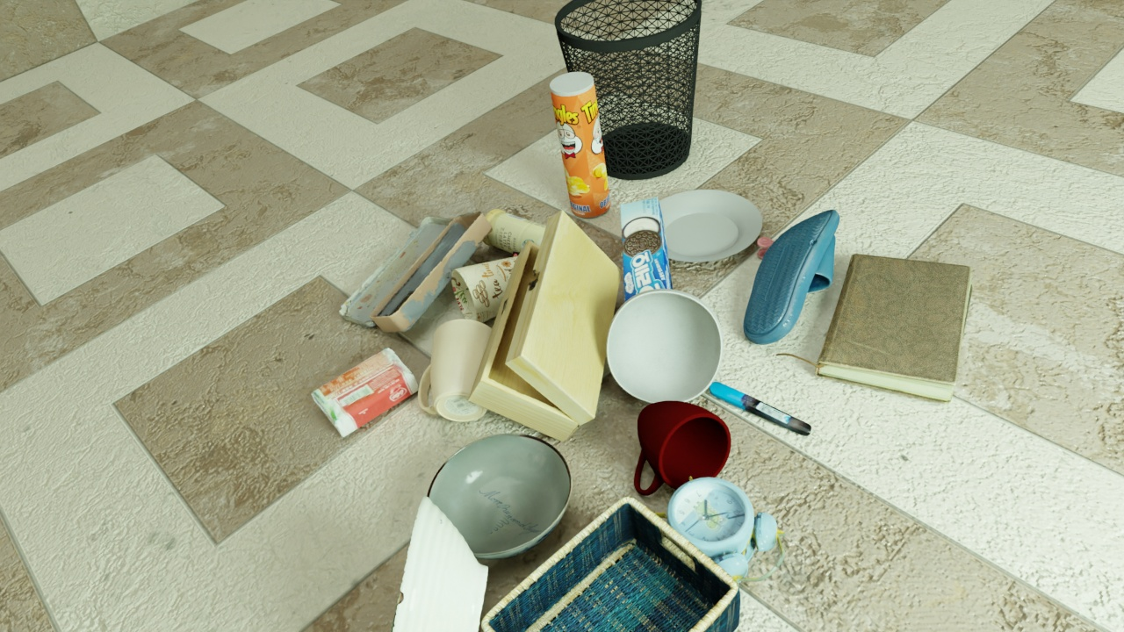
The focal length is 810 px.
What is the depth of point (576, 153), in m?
1.16
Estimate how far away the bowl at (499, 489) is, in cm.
83.3
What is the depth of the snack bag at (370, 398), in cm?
100.6
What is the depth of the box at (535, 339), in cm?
95.6
